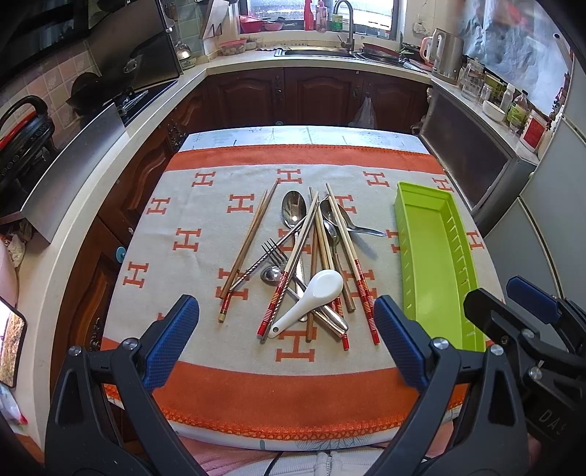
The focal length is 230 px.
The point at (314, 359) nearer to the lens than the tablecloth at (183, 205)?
yes
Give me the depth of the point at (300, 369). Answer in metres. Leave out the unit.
0.228
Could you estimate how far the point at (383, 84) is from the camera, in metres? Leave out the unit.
0.829
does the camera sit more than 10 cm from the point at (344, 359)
yes
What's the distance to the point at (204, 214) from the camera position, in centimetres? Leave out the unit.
37.3
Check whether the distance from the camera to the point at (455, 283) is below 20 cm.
no
